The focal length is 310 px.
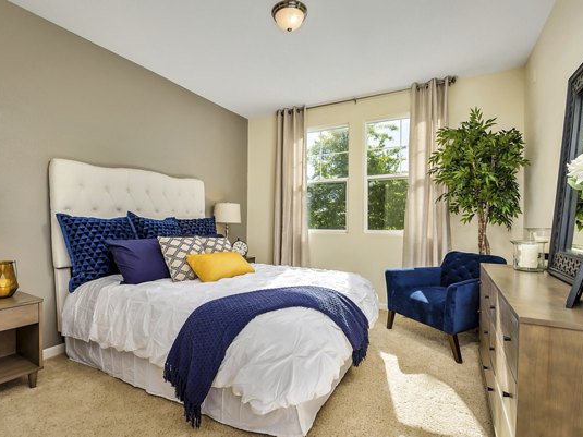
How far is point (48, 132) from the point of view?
7.92ft

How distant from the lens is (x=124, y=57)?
9.76 ft

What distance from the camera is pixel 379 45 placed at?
2866mm

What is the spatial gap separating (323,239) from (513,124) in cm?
247

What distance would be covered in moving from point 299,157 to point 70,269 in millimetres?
2967

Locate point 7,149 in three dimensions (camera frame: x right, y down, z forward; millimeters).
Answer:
(-2051, -494, 2178)

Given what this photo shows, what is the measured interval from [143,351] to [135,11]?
2429 mm

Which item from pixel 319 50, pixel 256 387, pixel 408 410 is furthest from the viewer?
pixel 319 50

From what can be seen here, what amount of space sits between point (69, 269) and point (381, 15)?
317 centimetres

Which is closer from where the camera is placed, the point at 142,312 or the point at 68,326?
the point at 142,312

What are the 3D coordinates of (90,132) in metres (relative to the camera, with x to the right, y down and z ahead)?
(-1.78, -0.76, 2.71)

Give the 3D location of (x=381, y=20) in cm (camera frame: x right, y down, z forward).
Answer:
(71, -157, 252)

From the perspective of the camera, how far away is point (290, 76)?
3.47 metres

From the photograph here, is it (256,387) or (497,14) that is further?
(497,14)

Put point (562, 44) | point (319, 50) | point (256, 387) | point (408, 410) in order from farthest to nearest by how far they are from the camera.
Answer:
point (319, 50) > point (562, 44) > point (408, 410) > point (256, 387)

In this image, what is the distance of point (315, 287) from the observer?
2.04m

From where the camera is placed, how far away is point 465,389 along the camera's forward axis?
2068mm

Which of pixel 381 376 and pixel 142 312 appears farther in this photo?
pixel 381 376

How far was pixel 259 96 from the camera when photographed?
3982 mm

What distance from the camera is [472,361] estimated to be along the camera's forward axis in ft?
8.18

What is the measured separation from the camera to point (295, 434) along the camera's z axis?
149 centimetres

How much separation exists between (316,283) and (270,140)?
9.73ft

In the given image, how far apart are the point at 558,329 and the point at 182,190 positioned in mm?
3326
